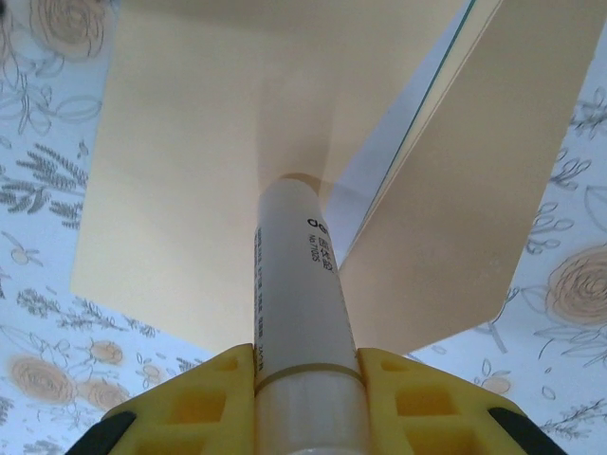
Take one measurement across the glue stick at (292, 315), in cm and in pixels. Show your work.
Actual size: about 2.3 cm
Edges: (254, 317), (347, 314)
Apparent size = sqrt((347 - 254)^2 + (317 - 314)^2) = 93 px
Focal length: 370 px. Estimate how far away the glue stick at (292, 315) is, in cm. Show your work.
Distance from the camera = focal length * actual size / apparent size = 370 * 2.3 / 93 = 9.2 cm
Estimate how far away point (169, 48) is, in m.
0.126
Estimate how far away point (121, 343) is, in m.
0.195
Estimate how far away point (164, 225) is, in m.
0.158
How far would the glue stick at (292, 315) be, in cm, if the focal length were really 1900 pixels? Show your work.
Distance from the camera = focal length * actual size / apparent size = 1900 * 2.3 / 93 = 47.0 cm
